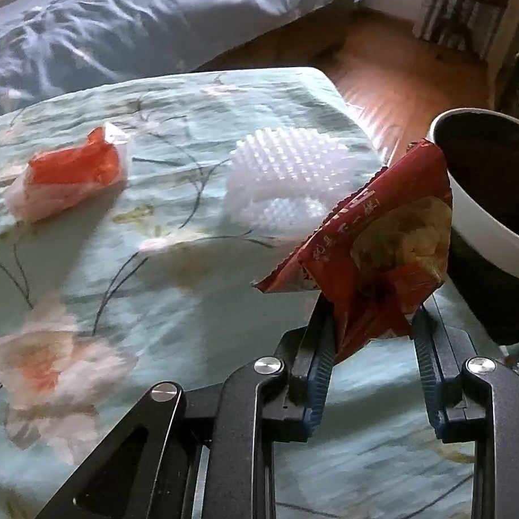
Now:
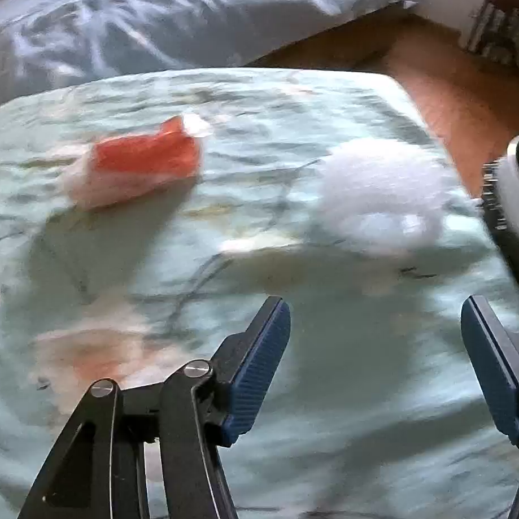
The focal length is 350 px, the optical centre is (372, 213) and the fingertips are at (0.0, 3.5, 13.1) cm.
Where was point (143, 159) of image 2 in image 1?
[70, 171]
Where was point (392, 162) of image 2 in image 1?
[295, 148]
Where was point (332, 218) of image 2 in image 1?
[236, 209]
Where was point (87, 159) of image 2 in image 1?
[24, 176]
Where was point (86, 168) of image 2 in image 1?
[24, 184]
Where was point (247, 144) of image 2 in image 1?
[171, 147]
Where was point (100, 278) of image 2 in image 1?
[40, 284]
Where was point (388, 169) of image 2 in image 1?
[290, 155]
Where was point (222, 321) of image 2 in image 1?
[140, 315]
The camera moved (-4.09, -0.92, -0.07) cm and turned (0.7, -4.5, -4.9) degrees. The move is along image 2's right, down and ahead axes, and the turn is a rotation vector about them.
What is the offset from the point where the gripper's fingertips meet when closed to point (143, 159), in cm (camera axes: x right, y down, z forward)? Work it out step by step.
Same point in image 1: (70, 171)
Lens distortion: too large to triangulate
Estimated depth ≈ 18.6 cm
Right of the camera ≈ -14.5 cm
Down from the camera ≈ -3.4 cm
From the fingertips = (right, down, depth) - fingertips = (-14.5, -3.4, 18.6) - (0.0, 3.5, 13.1) = (-14.5, -6.9, 5.5) cm
Between the fingers? no
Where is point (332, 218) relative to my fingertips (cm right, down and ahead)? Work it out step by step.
Same point in image 1: (236, 209)
Lens distortion: too large to triangulate
Estimated depth ≈ 20.5 cm
Right of the camera = (x - centre x) · depth / focal length = (332 - 372) · 20.5 / 350 = -2.3 cm
Down from the camera = (y - centre y) · depth / focal length = (218 - 213) · 20.5 / 350 = 0.3 cm
From the fingertips = (right, down, depth) - fingertips = (-2.3, 0.3, 20.5) - (0.0, 3.5, 13.1) = (-2.3, -3.2, 7.4) cm
Between the fingers? no
